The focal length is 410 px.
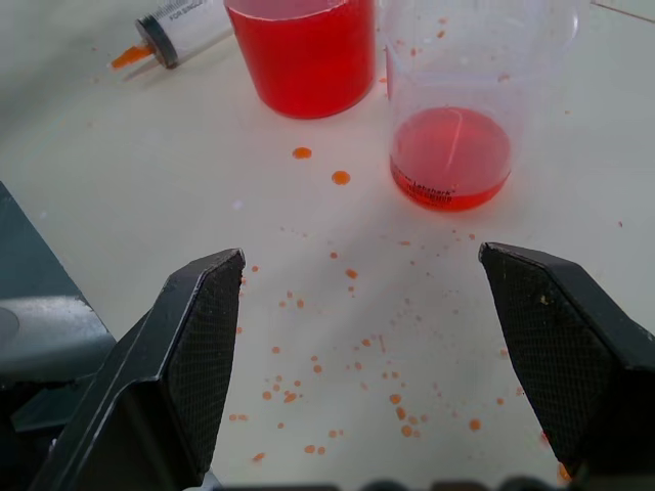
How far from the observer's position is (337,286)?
204mm

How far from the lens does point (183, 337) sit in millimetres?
65

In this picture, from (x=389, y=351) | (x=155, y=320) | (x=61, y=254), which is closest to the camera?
(x=155, y=320)

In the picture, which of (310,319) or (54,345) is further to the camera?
(54,345)

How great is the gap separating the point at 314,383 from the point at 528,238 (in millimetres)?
126

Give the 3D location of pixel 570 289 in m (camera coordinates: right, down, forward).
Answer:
(0.043, 0.008, 0.070)

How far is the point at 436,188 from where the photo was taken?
0.208 m

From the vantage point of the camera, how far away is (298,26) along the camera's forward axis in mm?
212

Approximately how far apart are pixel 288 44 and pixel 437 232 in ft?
0.425

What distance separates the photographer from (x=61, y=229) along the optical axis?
0.815 ft

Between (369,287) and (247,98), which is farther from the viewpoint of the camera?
(247,98)

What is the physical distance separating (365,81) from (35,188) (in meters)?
0.232

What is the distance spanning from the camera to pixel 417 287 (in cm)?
19.8

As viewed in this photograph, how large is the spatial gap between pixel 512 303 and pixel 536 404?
0.021m

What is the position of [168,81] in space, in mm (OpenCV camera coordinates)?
(-118, -126, 310)

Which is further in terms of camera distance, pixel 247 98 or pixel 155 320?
pixel 247 98

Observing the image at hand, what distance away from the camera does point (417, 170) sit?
0.202 m

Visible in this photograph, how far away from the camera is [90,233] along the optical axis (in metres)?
0.244

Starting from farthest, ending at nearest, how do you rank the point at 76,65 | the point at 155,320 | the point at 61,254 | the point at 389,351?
1. the point at 76,65
2. the point at 61,254
3. the point at 389,351
4. the point at 155,320

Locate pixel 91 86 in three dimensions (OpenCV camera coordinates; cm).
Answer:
(-18.3, -12.6, 32.0)

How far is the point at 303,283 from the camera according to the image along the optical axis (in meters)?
0.208

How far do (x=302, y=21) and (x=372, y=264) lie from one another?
131 mm
